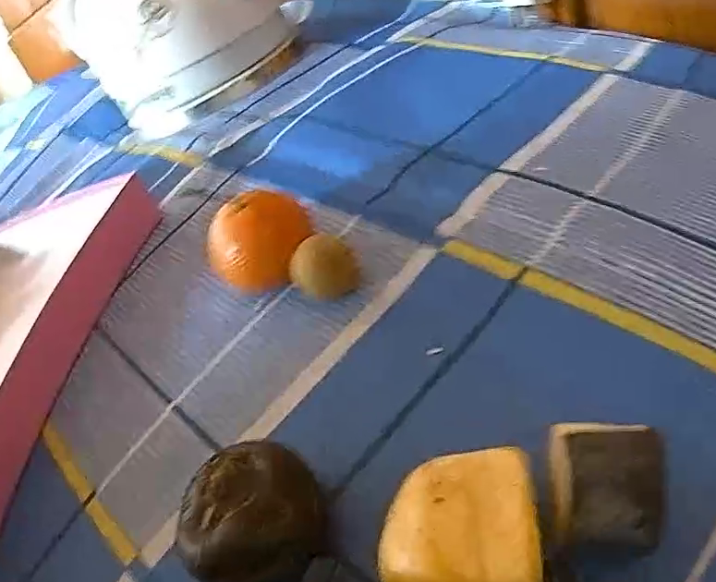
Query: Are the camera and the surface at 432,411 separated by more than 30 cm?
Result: no
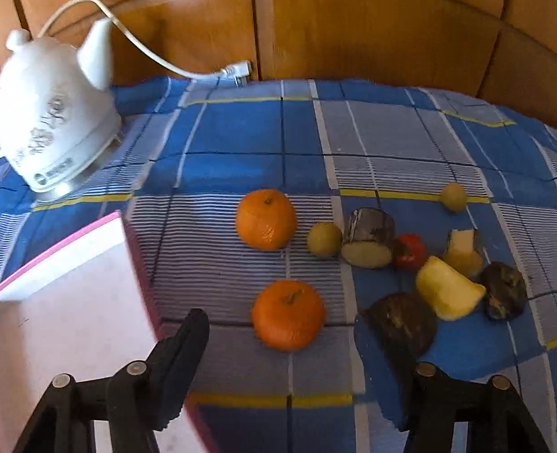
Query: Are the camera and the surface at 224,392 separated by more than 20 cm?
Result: no
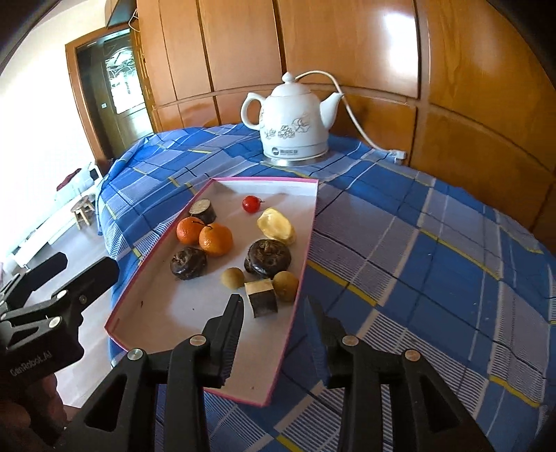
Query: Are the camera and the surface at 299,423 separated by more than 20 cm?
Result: no
